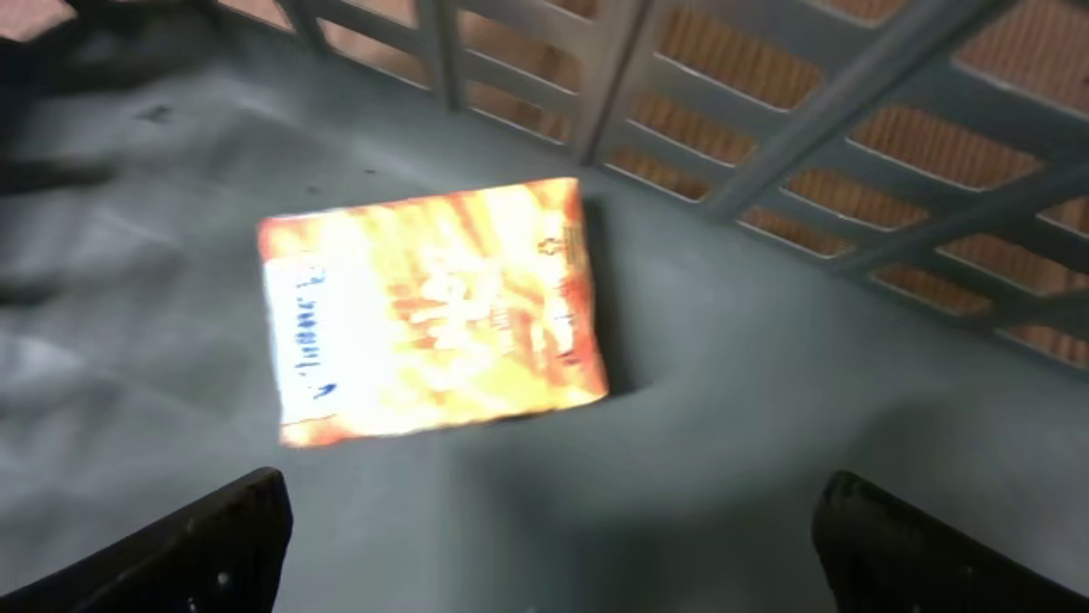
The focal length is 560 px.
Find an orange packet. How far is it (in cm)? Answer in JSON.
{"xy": [429, 290], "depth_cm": 12.1}
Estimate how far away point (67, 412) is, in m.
0.14
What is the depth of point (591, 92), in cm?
11.1
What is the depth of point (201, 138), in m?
0.15
